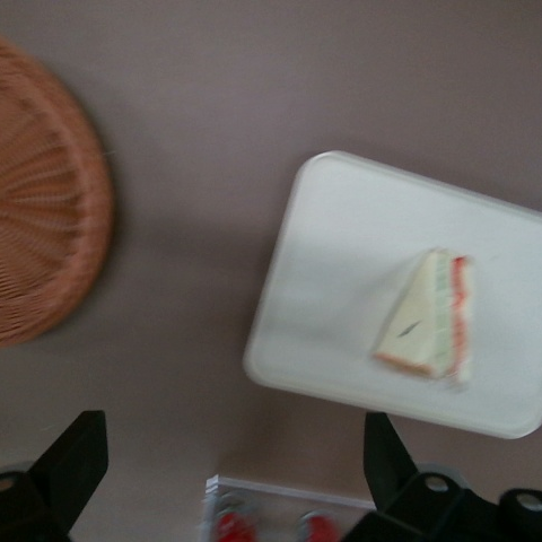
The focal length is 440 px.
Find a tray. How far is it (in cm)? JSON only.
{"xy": [338, 225], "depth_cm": 46.3}
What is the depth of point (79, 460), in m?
0.13
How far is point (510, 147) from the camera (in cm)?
45.4
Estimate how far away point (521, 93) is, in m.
0.44
